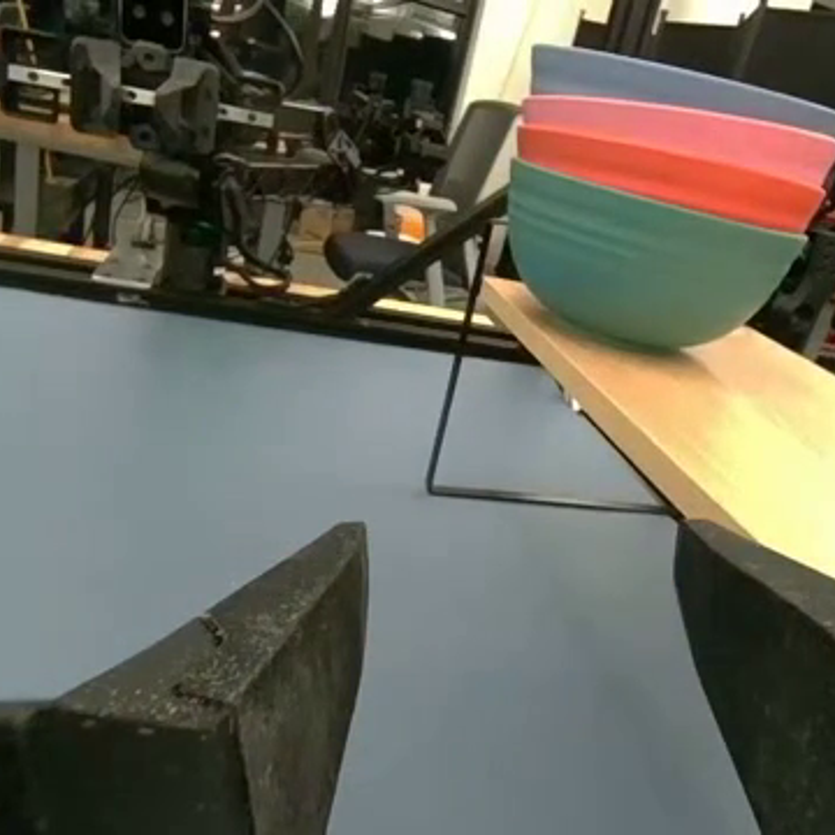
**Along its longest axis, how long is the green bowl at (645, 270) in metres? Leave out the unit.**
0.118

